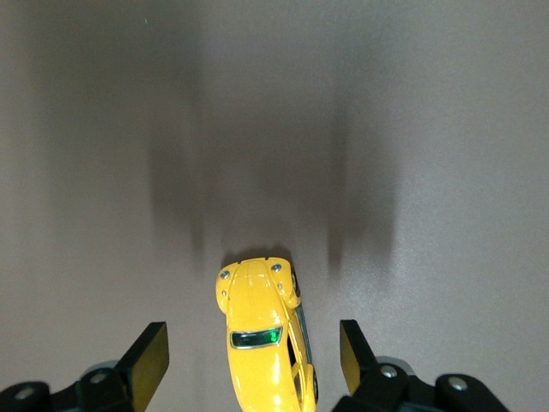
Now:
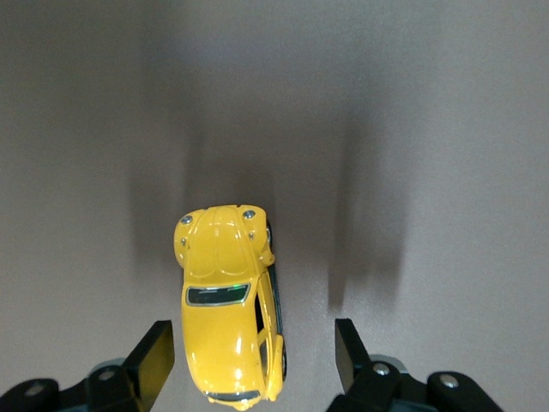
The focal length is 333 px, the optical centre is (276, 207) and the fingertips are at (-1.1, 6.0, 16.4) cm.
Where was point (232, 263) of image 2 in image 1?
[266, 311]
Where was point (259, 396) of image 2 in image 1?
out of view
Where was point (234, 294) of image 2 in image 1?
[270, 336]
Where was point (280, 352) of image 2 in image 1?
[311, 379]
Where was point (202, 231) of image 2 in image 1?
[239, 284]
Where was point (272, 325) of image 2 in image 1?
[303, 358]
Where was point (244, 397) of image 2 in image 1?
out of view
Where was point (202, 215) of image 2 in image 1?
[237, 269]
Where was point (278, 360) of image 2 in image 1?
[310, 386]
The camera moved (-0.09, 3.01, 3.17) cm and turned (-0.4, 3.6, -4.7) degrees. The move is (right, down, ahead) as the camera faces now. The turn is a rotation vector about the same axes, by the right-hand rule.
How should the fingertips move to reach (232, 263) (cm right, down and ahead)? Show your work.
In image 1: (266, 311)
Lens distortion: small
With the camera's turn undone = (266, 311) rotated by (0.4, -3.6, 4.7) degrees = (237, 307)
Shift in y = 307 - 263 = 44 px
Pixels from centre = 307 - 207 = 100 px
Depth = (focal length · move down - pixels from centre · move ahead) / shift = (333 · 3.01 - 100 · 3.17) / 44 = (1002.33 - 317) / 44 = 685.33 / 44 = 15.6 cm
Right of the camera = (x - centre x) · depth / focal length = (232 - 276) · 15.6 / 333 = -2.1 cm
Down from the camera = (y - centre y) · depth / focal length = (263 - 207) · 15.6 / 333 = 2.6 cm
From the fingertips = (right, down, depth) - fingertips = (-2.1, 2.6, 15.6) - (-1.1, 6.0, 16.4) = (-1.0, -3.4, -0.8) cm
Between the fingers? no
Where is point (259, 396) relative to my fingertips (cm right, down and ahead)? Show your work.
In image 1: out of view, so can't triangulate
Estimated depth ≈ 14.8 cm
Right of the camera = (x - centre x) · depth / focal length = (259 - 276) · 14.8 / 333 = -0.8 cm
Down from the camera = (y - centre y) · depth / focal length = (396 - 207) · 14.8 / 333 = 8.4 cm
From the fingertips = (right, down, depth) - fingertips = (-0.8, 8.4, 14.8) - (-1.1, 6.0, 16.4) = (0.3, 2.4, -1.6) cm
Between the fingers? no
